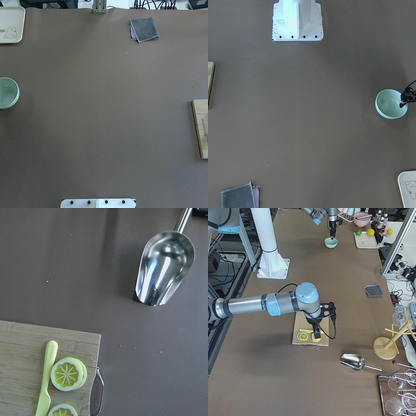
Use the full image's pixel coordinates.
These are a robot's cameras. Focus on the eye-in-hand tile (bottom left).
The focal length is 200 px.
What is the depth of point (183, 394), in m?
0.39
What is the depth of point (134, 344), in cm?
40.5
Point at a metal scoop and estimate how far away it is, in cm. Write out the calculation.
Pixel: (162, 268)
Edge pixels: (146, 244), (190, 267)
Size in the image = sqrt((190 - 146)**2 + (267 - 244)**2) = 50 px
Actual size ~ 9.8 cm
Depth = focal length * actual size / size in the image = 200 * 9.8 / 50 = 39.2 cm
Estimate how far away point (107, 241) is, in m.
0.44
